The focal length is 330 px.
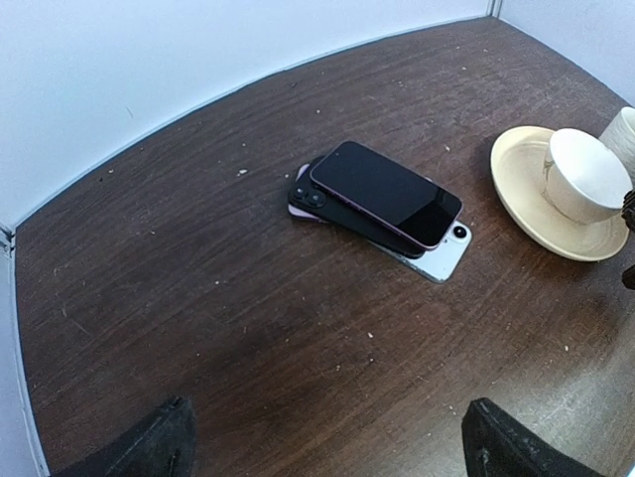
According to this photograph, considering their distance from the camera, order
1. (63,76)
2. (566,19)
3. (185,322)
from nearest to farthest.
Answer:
(185,322) < (63,76) < (566,19)

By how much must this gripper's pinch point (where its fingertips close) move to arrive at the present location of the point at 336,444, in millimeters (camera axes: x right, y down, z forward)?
(7, 102, 142)

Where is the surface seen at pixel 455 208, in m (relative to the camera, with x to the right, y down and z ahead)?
(0.124, -0.039, 0.303)

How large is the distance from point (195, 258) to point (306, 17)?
0.430 metres

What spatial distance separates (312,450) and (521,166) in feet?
1.250

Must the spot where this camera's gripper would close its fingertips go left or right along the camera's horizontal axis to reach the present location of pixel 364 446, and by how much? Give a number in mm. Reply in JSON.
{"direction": "right", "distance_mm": 29}

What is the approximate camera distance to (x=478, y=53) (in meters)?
0.516

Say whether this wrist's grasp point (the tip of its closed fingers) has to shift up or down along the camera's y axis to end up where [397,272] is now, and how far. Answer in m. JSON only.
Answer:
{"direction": "up", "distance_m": 0.031}

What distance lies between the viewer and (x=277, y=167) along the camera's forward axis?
1.249 ft

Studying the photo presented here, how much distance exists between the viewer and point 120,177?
39.6 cm

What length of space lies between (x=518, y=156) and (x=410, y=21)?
0.420 metres

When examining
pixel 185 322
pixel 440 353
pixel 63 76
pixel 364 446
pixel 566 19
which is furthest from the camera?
pixel 566 19

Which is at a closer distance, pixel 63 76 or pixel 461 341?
pixel 461 341

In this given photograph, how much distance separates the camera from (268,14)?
42.8 centimetres

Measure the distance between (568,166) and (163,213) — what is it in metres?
0.469

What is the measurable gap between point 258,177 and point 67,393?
0.324 metres

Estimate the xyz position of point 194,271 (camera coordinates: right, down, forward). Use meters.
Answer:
(-0.132, 0.023, 0.319)

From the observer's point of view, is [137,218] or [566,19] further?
[566,19]

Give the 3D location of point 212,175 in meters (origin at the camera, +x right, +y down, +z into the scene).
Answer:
(-0.137, -0.088, 0.382)

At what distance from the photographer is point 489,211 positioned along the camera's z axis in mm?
336

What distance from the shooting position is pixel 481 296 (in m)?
0.289

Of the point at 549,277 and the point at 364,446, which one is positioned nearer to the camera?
the point at 364,446

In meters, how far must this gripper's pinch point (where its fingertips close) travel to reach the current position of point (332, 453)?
0.176

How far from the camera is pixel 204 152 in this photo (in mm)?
403

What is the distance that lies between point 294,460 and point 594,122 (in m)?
0.647

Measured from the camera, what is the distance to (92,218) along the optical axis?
1.194 ft

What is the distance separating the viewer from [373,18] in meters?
0.527
